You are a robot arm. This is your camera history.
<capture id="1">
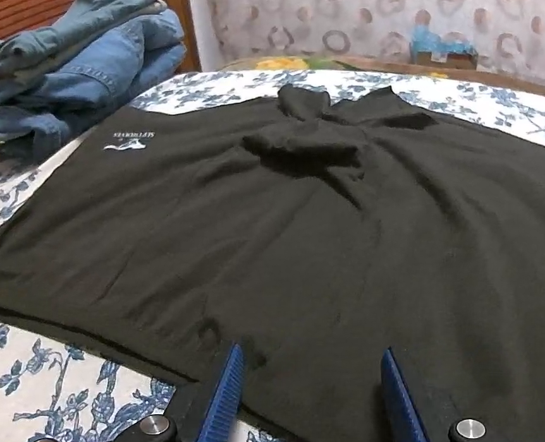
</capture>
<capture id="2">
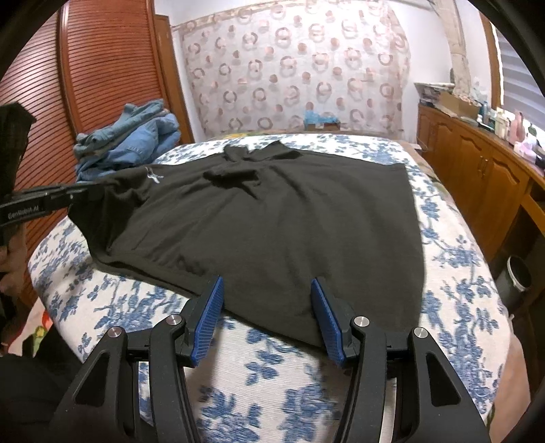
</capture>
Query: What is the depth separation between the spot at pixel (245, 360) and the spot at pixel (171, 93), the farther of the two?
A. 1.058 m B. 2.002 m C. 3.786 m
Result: A
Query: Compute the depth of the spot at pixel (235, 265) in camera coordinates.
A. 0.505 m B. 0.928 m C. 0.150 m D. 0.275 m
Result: C
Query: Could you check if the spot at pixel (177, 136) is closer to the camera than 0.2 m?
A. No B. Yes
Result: A
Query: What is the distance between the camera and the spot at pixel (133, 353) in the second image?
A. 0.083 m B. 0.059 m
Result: B
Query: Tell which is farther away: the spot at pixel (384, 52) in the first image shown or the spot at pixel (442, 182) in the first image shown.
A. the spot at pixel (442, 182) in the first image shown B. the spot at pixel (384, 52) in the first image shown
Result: B
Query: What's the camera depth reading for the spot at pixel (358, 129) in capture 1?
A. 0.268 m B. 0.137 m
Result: A
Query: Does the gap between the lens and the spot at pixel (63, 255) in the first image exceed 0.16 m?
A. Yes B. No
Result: A
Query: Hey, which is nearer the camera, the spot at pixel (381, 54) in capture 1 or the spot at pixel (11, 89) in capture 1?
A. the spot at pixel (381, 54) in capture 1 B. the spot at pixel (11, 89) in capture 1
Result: B
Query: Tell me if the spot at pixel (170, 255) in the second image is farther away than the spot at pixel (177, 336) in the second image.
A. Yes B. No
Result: A
